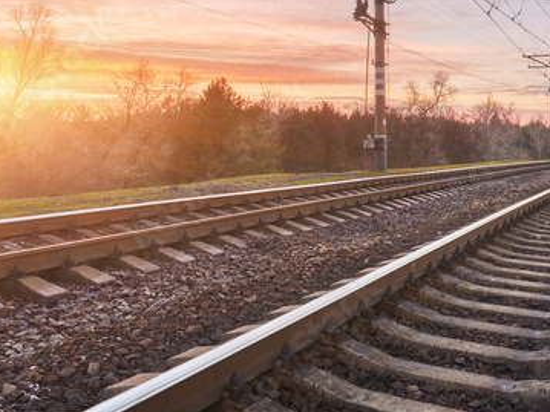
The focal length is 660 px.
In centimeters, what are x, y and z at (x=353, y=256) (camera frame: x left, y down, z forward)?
(-90, 54, 726)

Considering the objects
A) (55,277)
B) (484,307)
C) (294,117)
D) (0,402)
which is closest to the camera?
(0,402)

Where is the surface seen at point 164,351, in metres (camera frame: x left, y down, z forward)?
(0.65, 0.89, 4.39)

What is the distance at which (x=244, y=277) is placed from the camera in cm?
642

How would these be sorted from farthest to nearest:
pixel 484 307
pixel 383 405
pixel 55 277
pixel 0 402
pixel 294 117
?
pixel 294 117 > pixel 55 277 > pixel 484 307 > pixel 0 402 > pixel 383 405

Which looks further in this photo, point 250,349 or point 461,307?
point 461,307

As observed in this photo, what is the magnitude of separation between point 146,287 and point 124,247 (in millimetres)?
1200

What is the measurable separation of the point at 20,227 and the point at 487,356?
5.50 meters

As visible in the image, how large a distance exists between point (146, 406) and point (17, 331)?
7.97 ft

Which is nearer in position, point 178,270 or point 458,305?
point 458,305

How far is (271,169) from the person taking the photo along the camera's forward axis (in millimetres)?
54849

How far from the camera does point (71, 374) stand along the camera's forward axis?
406cm

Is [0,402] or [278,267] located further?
[278,267]

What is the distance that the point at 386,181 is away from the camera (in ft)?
56.5

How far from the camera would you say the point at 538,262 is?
668cm

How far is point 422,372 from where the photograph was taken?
3.52 m

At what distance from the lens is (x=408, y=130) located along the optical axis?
2657 inches

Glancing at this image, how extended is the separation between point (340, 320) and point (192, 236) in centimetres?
422

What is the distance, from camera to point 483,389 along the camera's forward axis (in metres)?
3.29

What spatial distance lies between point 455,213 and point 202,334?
7424 millimetres

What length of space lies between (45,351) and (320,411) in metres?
2.06

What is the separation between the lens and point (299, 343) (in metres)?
3.72

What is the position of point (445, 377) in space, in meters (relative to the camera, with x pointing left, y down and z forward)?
(-0.90, 0.88, 3.45)
